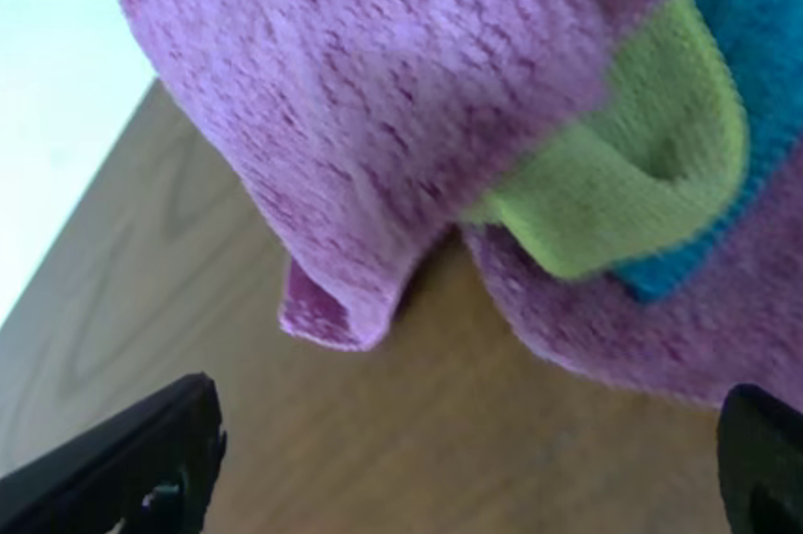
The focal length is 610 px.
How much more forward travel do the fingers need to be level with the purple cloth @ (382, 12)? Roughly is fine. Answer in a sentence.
The along-axis distance from the fingertips to the purple cloth @ (382, 12) works out to 2 centimeters.
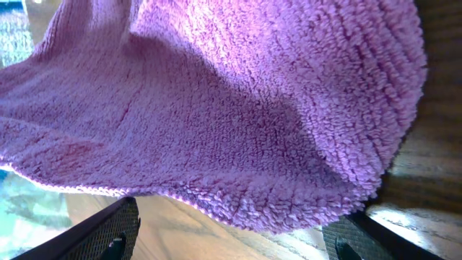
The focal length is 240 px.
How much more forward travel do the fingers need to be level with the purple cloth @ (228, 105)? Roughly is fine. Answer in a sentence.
The along-axis distance from the fingertips to the purple cloth @ (228, 105) works out to 4 centimeters.
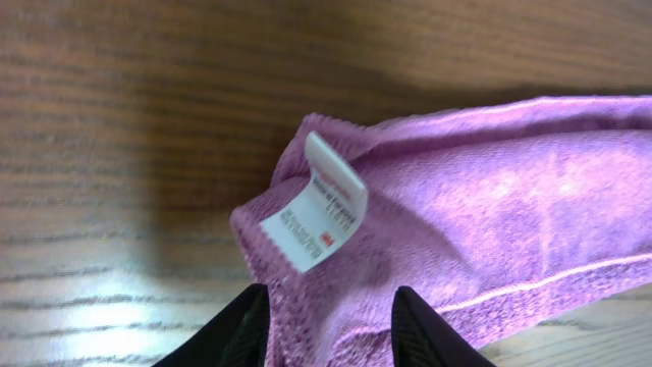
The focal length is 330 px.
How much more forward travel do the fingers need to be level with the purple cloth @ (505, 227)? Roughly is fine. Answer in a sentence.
The along-axis distance from the fingertips to the purple cloth @ (505, 227) works out to 6 centimeters.
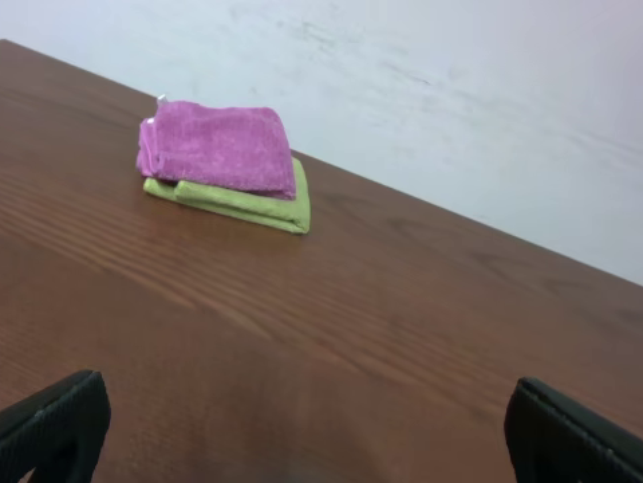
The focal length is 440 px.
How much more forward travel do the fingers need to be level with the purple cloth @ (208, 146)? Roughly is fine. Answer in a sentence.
The along-axis distance from the fingertips to the purple cloth @ (208, 146) works out to 37 centimeters.
